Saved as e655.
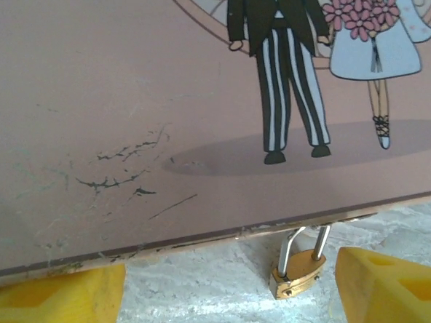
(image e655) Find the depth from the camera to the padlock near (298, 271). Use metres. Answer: About 0.158 meters.
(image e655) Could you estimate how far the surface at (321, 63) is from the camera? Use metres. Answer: About 0.084 meters.
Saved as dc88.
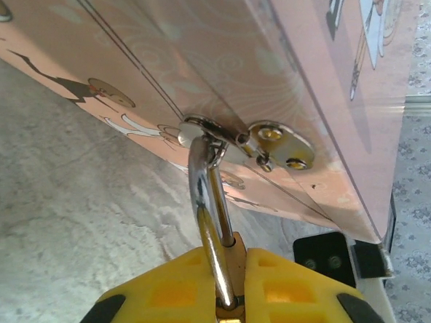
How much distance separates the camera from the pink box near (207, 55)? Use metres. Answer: About 0.049 meters.
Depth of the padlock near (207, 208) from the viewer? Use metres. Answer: About 0.063 meters.
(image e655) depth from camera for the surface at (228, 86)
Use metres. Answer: About 0.077 meters.
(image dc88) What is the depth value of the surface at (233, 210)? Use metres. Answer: About 0.188 meters.
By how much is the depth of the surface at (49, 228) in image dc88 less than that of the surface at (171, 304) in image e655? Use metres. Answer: 0.055 meters.
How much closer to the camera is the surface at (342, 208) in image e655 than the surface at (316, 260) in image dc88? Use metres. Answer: 0.118 meters.
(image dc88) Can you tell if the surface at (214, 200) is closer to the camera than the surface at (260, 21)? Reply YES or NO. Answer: NO.
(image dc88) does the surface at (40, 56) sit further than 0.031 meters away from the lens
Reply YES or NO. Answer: YES.
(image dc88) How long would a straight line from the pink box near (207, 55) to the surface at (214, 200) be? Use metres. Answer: About 0.033 meters.
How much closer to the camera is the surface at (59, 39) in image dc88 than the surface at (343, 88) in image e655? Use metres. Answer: 0.024 meters.
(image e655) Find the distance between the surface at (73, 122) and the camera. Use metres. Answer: About 0.068 meters.
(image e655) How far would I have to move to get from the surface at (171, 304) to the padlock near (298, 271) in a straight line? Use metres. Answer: About 0.072 meters.
